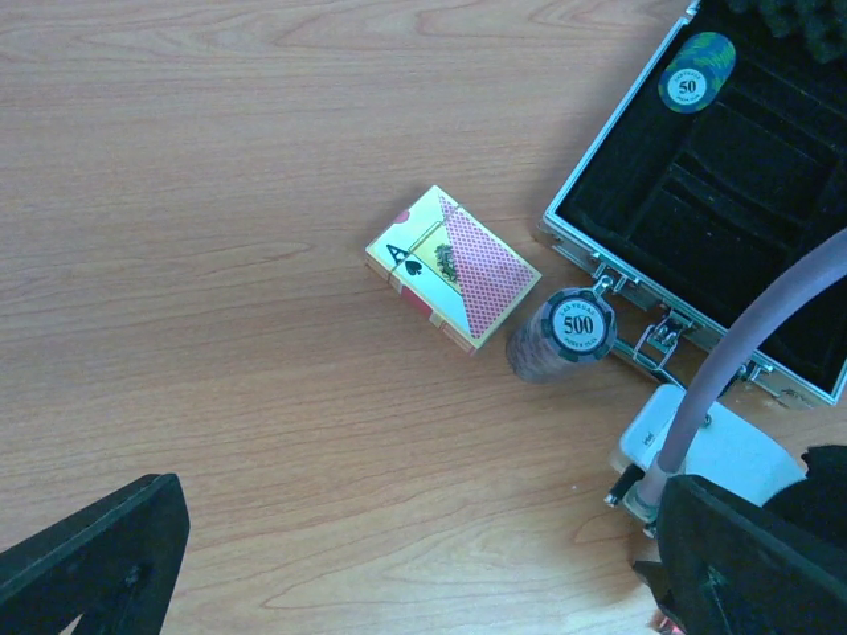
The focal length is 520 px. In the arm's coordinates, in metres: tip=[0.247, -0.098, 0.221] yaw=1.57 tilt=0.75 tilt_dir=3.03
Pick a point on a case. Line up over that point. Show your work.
Case: at (690, 205)
Going straight down, the gripper lands at: (383, 491)
Gap right in the image ~ 0.206 m
Gap up in the image ~ 0.187 m
Image right, in the arm's axes = (cos(yaw), sin(yaw)) = (cos(1.57), sin(1.57)) = (0.001, 1.000)
Image up, in the arm's axes = (-sin(yaw), cos(yaw)) = (-1.000, 0.001)
Move = gap right * image right + gap up * image up = 0.206 * (0.001, 1.000) + 0.187 * (-1.000, 0.001) = (-0.187, 0.206) m
New position = tip + move = (0.247, -0.098) + (-0.187, 0.206) = (0.060, 0.108) m
Distance to move = sqrt((-0.187)**2 + 0.206**2) = 0.278 m
Lined up already (within 0.02 m)? 0.278 >= 0.02, so no
